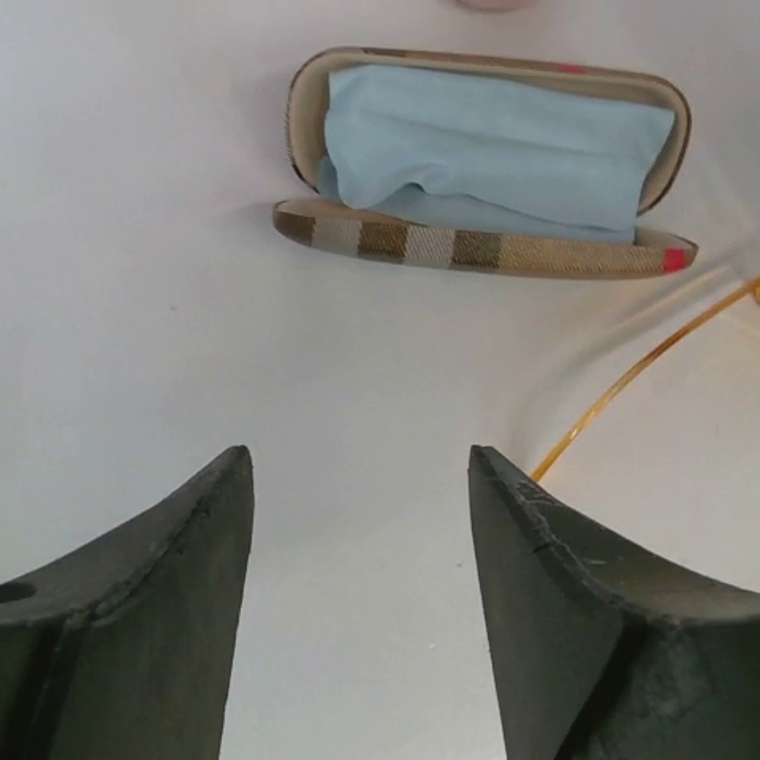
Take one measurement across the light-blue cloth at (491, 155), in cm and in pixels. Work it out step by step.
Physical size: about 13.2 cm
Endpoints: (325, 133), (645, 176)
Size in the image = sqrt((645 - 325)^2 + (176 - 133)^2) = 323 px
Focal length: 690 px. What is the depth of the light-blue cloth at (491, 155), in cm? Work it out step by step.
Distance = focal length * physical size / size in the image = 690 * 13.2 / 323 = 28.2 cm
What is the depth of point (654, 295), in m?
0.290
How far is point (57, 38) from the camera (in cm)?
31.7
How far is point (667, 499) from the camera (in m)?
0.267
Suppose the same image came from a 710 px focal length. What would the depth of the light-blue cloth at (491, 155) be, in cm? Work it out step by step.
Distance = focal length * physical size / size in the image = 710 * 13.2 / 323 = 29.0 cm
